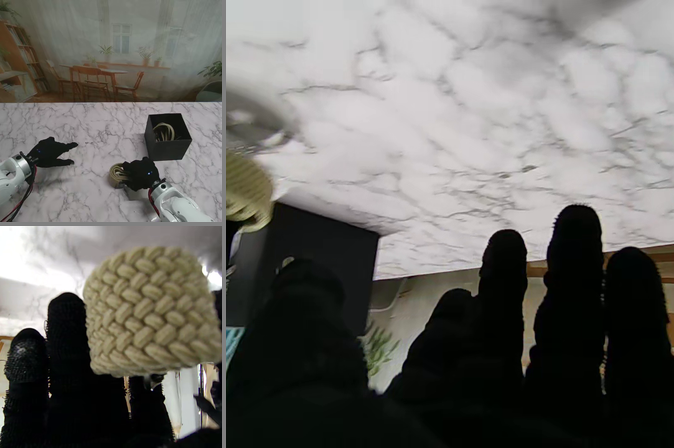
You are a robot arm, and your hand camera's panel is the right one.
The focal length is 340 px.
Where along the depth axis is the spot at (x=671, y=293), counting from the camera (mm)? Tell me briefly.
About 558 millimetres.
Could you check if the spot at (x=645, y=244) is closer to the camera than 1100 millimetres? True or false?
true
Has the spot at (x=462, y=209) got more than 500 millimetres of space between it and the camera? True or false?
false
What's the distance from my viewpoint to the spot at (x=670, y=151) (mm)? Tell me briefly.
241 millimetres, roughly.
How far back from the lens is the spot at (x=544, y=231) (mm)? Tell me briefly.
434 millimetres from the camera.
